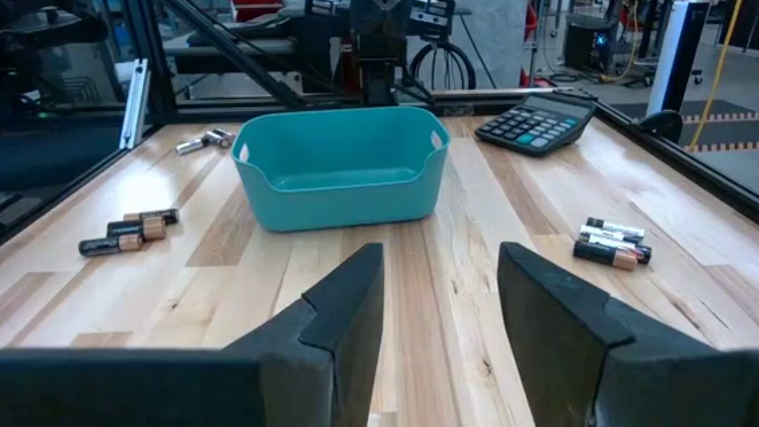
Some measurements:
(1) how far from the dark copper-ended battery @ [99, 246] are the gripper tips right now
Tell me briefly.
Solution: From the fingertips, the distance to the dark copper-ended battery @ [99, 246] comes to 391 millimeters.
